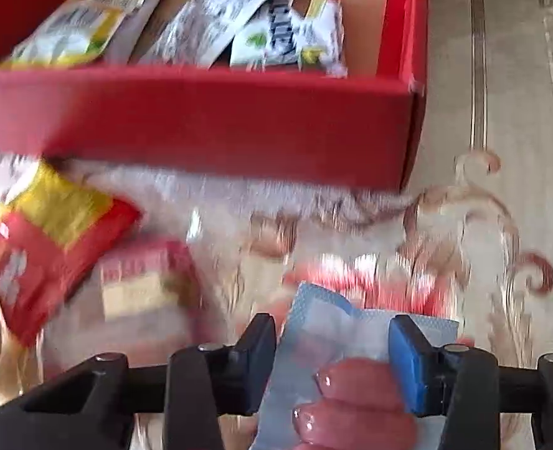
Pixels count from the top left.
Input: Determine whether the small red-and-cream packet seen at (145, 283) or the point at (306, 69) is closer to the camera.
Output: the small red-and-cream packet seen at (145, 283)
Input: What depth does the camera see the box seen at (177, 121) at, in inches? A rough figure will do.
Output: 7 in
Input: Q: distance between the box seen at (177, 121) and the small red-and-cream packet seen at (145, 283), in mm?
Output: 64 mm
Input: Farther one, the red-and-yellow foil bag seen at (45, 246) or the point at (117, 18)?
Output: the point at (117, 18)
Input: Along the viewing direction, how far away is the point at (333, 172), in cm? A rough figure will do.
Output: 19 cm
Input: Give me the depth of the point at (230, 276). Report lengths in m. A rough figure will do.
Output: 0.19 m
